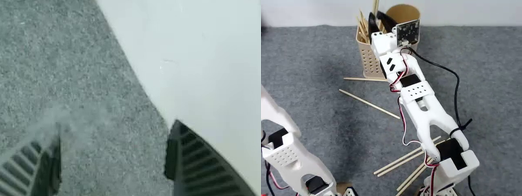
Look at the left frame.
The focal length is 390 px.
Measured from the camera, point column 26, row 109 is 38cm away.
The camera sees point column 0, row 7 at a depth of 39cm.
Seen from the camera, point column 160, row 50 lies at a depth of 46cm.
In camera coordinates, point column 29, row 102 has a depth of 38cm.
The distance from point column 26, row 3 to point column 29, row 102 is 11cm.
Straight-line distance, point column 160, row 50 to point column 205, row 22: 7cm.
